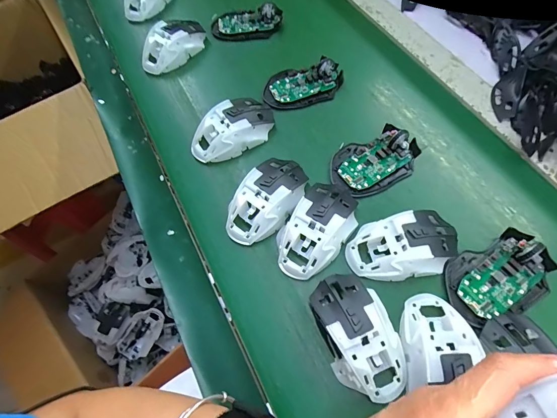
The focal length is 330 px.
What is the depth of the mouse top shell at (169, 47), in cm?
52.6
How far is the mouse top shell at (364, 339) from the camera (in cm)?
31.3
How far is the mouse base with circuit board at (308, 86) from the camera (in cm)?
47.6
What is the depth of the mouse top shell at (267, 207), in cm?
38.6
